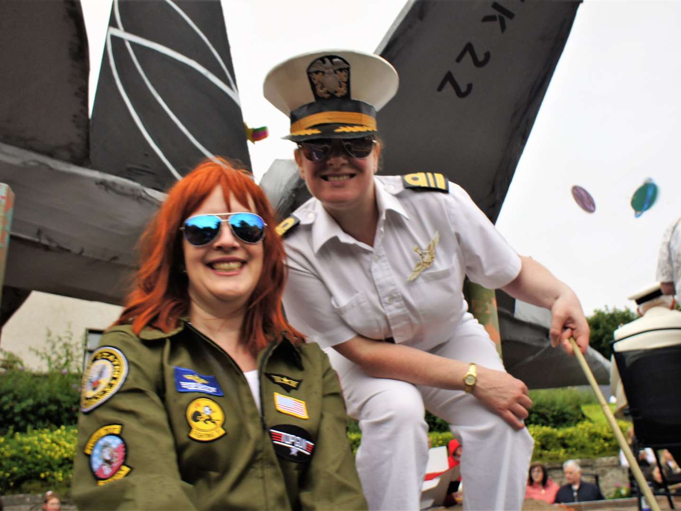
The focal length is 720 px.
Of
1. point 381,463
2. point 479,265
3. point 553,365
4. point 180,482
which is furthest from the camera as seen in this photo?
point 553,365

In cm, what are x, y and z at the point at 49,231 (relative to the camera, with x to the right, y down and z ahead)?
(-120, -10, 299)

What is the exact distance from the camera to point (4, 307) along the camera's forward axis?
11.8 ft

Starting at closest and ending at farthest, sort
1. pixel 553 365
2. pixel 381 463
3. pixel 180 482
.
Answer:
pixel 180 482
pixel 381 463
pixel 553 365

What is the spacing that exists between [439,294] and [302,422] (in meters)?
0.65

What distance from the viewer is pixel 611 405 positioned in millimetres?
11767

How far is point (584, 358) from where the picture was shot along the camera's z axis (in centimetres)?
200

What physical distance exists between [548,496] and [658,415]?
3.89 m

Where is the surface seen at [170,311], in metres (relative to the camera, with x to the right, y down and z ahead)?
(-0.39, 0.13, 1.67)

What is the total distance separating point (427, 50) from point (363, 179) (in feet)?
6.05

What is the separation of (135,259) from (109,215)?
24cm

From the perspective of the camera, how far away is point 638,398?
3.08 metres

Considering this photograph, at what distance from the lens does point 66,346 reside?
14.1m

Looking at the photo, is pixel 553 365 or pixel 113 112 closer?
pixel 113 112

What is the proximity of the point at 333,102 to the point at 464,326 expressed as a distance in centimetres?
80

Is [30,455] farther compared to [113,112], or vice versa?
[30,455]

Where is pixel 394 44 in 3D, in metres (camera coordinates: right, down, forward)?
(0.27, -1.04, 3.57)

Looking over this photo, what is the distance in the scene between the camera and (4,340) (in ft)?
47.0

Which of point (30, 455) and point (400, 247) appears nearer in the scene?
point (400, 247)

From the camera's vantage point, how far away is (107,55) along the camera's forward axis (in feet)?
10.5

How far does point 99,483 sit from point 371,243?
3.47 feet

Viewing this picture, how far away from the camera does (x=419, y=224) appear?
2.13 m

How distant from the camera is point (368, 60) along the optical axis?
210 centimetres
